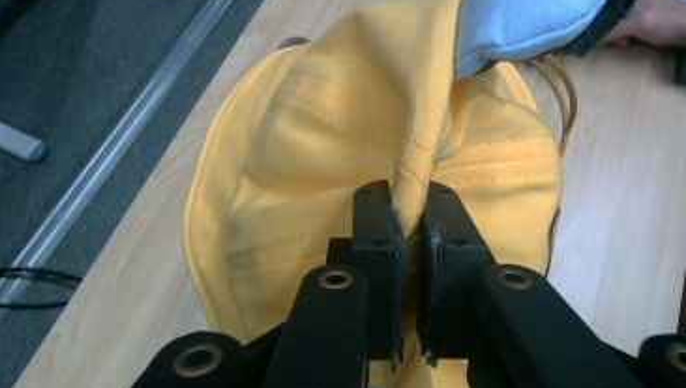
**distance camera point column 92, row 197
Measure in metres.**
1.216 metres

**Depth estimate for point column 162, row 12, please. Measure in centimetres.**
148.0 centimetres

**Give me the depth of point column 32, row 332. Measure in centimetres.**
108.1 centimetres

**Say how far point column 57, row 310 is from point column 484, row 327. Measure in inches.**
51.8 inches

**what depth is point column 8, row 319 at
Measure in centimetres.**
110.1 centimetres

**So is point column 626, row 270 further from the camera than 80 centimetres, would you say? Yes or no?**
no

